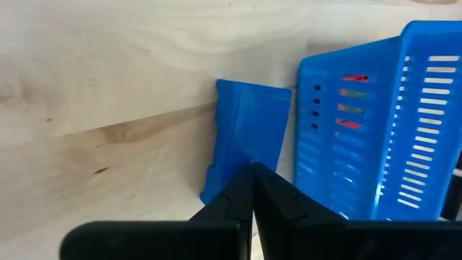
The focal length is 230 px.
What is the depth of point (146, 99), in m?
0.085
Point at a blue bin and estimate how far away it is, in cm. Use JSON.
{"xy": [379, 101], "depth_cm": 9.1}
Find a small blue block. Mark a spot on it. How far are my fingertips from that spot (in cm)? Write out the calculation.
Where the fingertips would meet: pixel (254, 173), depth ~ 11.0 cm
Small blue block: pixel (253, 105), depth ~ 9.4 cm
Ahead = object depth - fingertip depth = 9.4 - 11.0 = -1.6 cm
Right of the fingertips ~ -0.2 cm
Down from the fingertips ~ -3.0 cm
Distance = sqrt(ahead**2 + right**2 + down**2) = sqrt((-1.6)**2 + (-0.2)**2 + (-3.0)**2) = 3.4 cm
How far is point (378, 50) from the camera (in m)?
0.089
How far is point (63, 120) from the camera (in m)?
0.072
